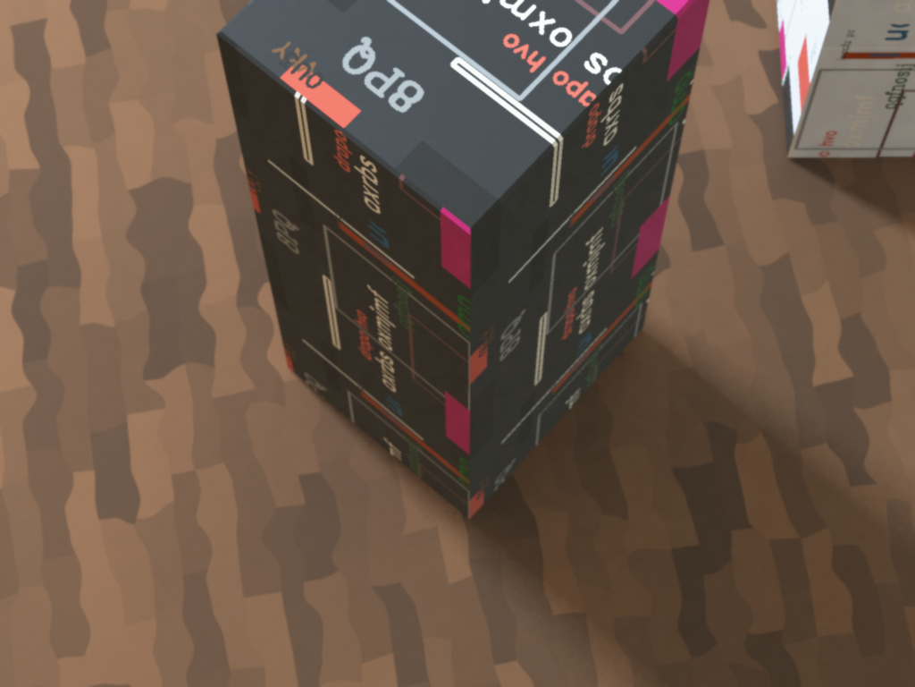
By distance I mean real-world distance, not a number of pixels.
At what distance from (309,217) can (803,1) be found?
0.188m

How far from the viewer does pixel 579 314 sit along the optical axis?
1.744 feet

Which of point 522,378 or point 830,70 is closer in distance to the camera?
point 522,378

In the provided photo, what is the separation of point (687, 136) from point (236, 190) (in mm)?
135

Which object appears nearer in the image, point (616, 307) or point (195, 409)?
point (616, 307)

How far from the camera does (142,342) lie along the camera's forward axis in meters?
0.607

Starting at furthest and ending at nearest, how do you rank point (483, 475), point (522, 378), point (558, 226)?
point (483, 475) → point (522, 378) → point (558, 226)

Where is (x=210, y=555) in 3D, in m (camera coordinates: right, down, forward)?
(-0.068, 0.058, 0.583)

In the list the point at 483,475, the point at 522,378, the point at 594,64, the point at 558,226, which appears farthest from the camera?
the point at 483,475

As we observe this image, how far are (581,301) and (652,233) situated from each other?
0.098ft

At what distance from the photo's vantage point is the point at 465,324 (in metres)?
0.457

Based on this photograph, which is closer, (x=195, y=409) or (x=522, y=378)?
(x=522, y=378)

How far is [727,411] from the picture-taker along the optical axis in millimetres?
598

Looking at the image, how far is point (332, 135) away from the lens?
16.78 inches

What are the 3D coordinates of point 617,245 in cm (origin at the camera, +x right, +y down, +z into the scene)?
(3.9, -2.4, 51.7)

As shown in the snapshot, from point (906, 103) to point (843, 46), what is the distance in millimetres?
40

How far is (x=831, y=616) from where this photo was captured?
57.6cm

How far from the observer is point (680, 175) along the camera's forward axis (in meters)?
0.626

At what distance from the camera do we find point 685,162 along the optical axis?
628 mm

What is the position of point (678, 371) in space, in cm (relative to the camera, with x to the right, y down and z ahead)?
(6.3, 0.8, 60.3)

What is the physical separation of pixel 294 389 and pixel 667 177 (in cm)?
14.2

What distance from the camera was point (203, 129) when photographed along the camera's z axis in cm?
63.3

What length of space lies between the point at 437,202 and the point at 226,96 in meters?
0.236
